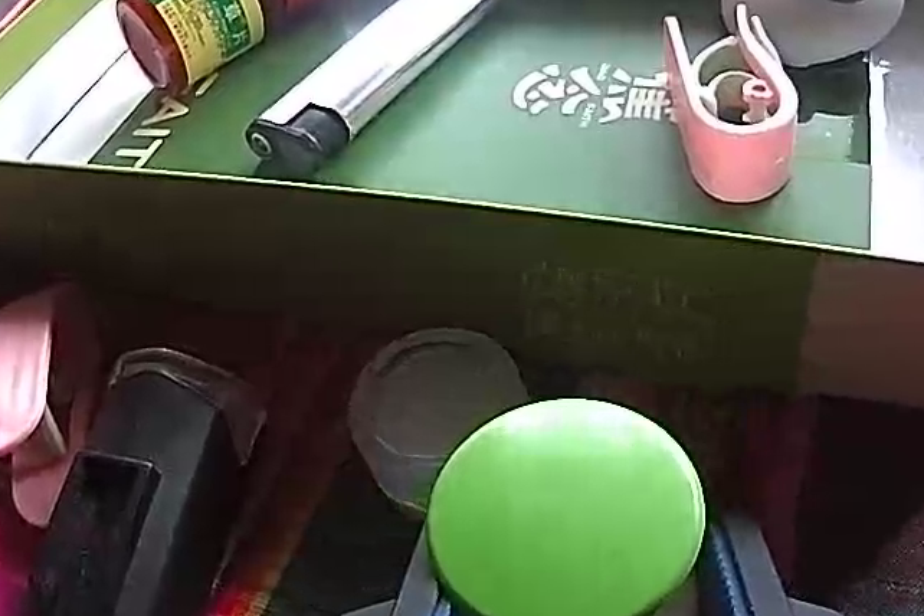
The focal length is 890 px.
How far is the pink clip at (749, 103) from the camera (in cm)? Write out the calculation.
Physical size ≈ 2.4 cm
Edges: (673, 114), (796, 97)
Size in the image = sqrt((796 - 673)^2 + (114 - 97)^2) = 124 px
Depth = focal length * physical size / size in the image = 890 * 2.4 / 124 = 17.2 cm
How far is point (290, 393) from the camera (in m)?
0.155
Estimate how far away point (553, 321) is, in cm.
14.4
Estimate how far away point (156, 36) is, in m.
0.198
